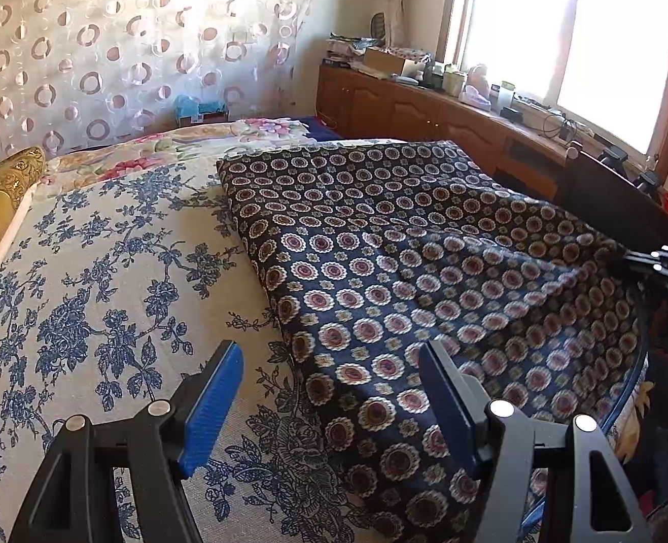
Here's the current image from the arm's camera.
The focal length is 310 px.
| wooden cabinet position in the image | (439, 115) |
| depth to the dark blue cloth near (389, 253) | 21.9 cm |
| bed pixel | (83, 282) |
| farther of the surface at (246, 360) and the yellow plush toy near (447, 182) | not in the image |
